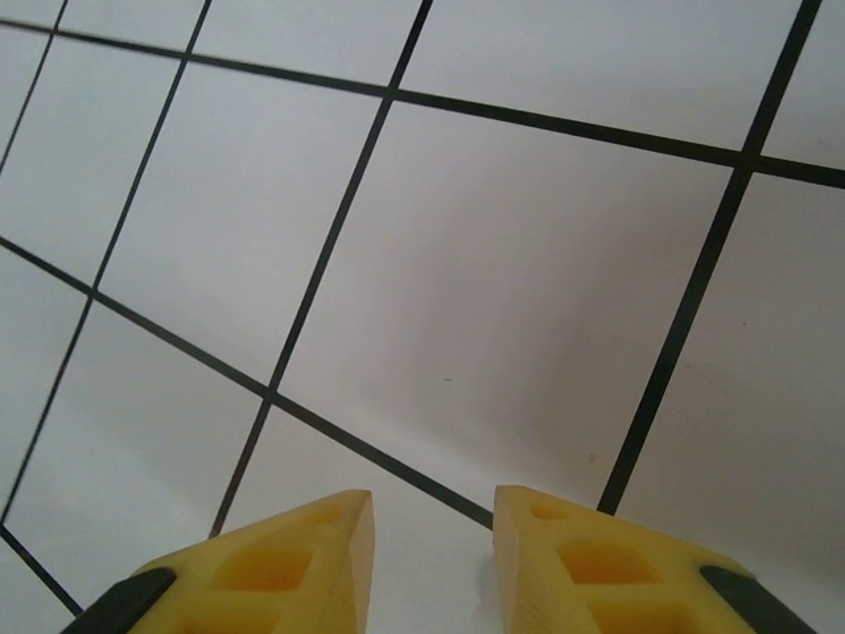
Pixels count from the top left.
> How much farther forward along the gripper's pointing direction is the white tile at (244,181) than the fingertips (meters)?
0.114 m
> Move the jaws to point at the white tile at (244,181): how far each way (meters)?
left by 0.064 m / up by 0.036 m
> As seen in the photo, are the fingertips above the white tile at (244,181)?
no
